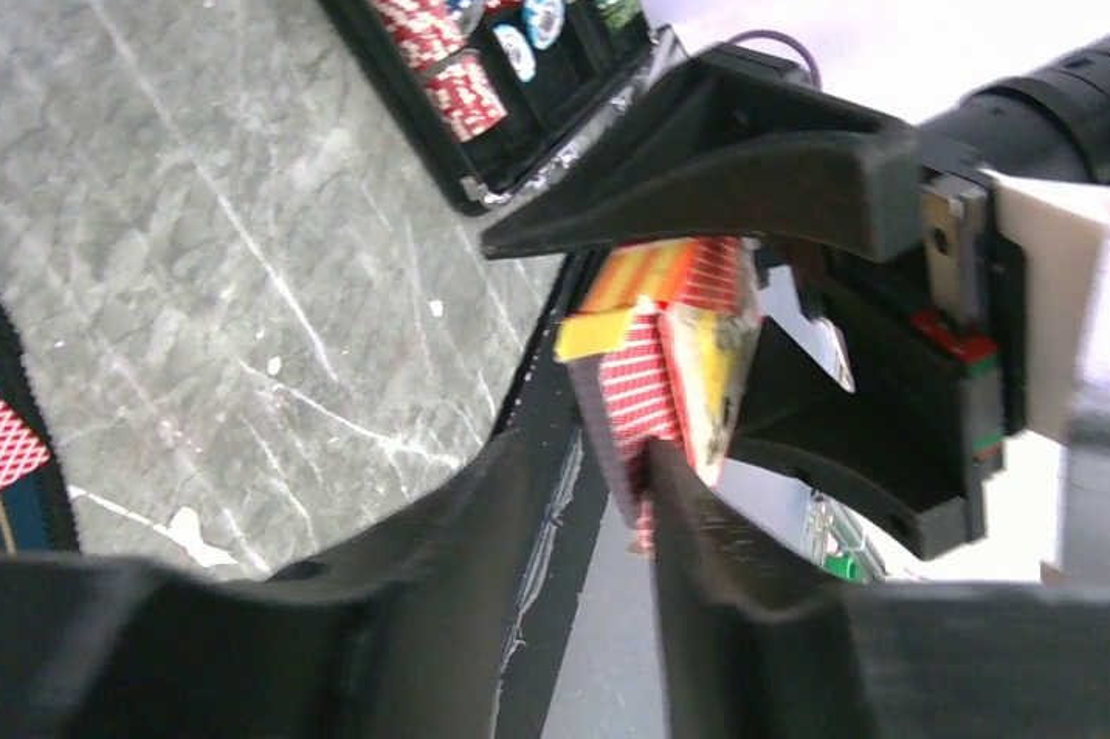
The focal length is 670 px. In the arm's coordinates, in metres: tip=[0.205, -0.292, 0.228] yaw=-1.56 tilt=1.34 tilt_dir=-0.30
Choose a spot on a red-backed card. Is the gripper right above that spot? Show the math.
Red-backed card: pixel (630, 391)
Where the gripper would land: (184, 500)
Offset right in the image ≈ -0.011 m (measured in the arm's xy plane; from this camera angle, the point appears right of the landing spot)
Offset up in the image ≈ 0.007 m
Image right, in the arm's axes = (cos(yaw), sin(yaw)) = (cos(-1.56), sin(-1.56)) = (0.011, -1.000)
Image up, in the arm's axes = (-sin(yaw), cos(yaw)) = (1.000, 0.011)
Move = offset right * image right + offset up * image up = -0.011 * (0.011, -1.000) + 0.007 * (1.000, 0.011) = (0.007, 0.011) m
Target = tip + move = (0.205, -0.292) + (0.007, 0.011) = (0.212, -0.281) m
Length of the move = sqrt(0.007^2 + 0.011^2) = 0.013 m
Lined up (within 0.02 m)? 0.013 < 0.02, so yes
